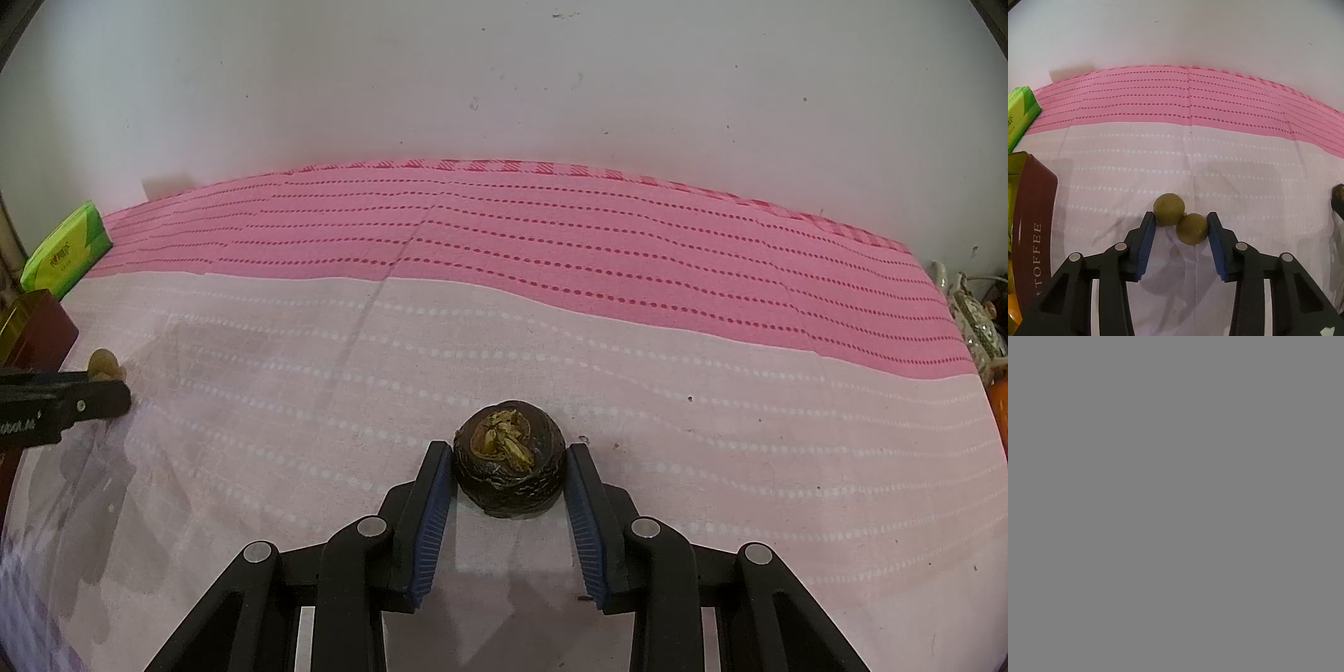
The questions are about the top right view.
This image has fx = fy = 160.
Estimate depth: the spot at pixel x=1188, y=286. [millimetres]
About 99 millimetres.
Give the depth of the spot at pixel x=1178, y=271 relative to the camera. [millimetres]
Looks like 105 millimetres.
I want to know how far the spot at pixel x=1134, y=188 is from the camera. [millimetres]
Estimated at 137 millimetres.
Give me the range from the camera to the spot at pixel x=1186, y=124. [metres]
0.173 metres.
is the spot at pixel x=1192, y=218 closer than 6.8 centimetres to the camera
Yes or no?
No.
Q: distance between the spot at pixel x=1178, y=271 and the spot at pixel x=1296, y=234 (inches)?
Approximately 4.8 inches.
